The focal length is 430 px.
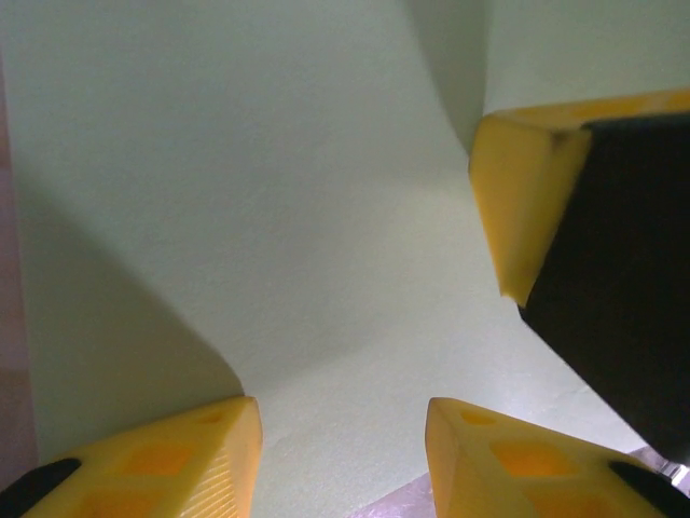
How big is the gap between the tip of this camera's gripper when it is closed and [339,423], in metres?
0.020

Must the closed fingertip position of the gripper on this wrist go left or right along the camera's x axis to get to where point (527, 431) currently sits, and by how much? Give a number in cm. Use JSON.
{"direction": "right", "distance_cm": 3.2}

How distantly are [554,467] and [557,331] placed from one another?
0.074 feet

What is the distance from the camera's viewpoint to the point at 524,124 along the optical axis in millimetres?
71

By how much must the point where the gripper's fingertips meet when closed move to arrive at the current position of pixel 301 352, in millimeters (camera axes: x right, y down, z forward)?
(-9, -14, 5)

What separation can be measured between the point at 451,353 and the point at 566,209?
0.241 ft

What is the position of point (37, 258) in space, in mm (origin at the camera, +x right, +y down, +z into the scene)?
(-47, -1, 66)

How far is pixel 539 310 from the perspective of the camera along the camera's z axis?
0.250 ft

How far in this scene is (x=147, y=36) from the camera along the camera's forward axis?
0.064 m

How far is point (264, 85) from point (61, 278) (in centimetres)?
4.7

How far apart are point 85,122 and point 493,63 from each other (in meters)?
0.088

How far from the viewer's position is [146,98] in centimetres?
6.7

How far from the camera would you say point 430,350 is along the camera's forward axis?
0.398 ft

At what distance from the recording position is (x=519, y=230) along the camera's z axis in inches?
2.82

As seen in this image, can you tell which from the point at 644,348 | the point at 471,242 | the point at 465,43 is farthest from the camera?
the point at 471,242

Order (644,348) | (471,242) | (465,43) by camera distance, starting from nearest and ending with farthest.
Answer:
(644,348)
(465,43)
(471,242)

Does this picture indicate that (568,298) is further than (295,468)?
No

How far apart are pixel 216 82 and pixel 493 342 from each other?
11.1cm

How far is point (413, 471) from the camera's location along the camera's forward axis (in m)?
0.134

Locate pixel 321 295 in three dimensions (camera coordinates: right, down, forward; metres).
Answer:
(-0.004, 0.007, 0.096)

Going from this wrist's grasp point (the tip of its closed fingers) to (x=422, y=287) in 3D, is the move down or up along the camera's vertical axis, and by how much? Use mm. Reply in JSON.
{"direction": "up", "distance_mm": 28}

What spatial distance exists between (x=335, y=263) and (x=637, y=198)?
0.057 meters

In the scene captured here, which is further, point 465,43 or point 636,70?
point 636,70

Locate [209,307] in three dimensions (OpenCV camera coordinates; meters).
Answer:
(-0.025, 0.009, 0.083)

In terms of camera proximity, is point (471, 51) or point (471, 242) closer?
point (471, 51)

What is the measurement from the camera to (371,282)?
0.103m

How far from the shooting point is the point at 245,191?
0.262ft
